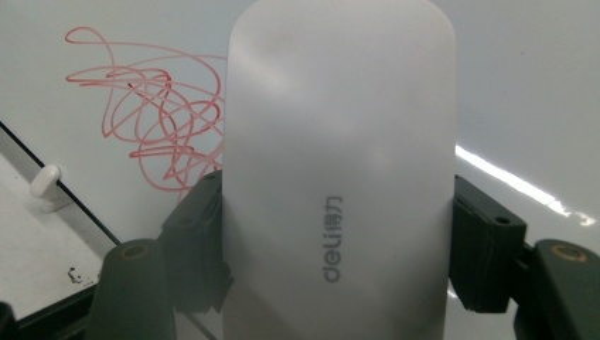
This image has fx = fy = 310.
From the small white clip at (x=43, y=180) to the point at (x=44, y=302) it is 7 centimeters.
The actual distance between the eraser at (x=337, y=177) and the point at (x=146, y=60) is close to 17 centimeters.
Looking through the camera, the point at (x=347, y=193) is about 8 centimeters away.
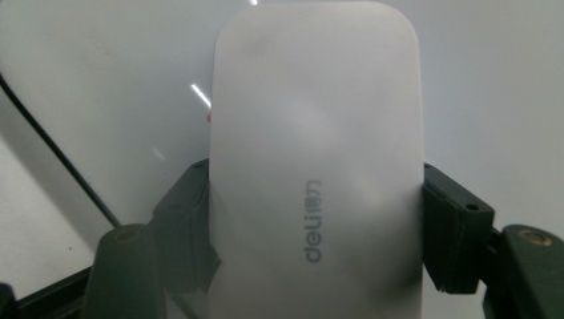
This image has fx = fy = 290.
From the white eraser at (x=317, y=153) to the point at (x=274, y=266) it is 3 centimeters.
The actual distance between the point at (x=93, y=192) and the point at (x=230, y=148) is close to 7 centimeters.
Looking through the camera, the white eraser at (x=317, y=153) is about 7 centimeters away.
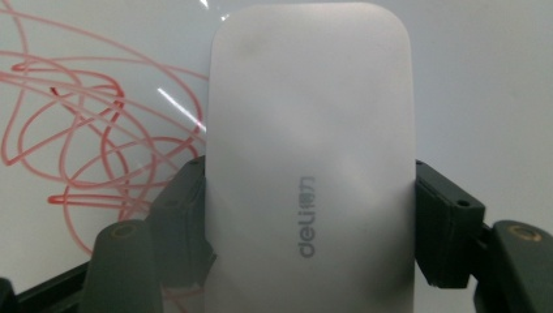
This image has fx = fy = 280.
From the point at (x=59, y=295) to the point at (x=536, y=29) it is 17 centimeters.
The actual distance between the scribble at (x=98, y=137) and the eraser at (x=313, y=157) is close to 9 centimeters.
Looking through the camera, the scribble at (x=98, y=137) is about 11 centimeters away.
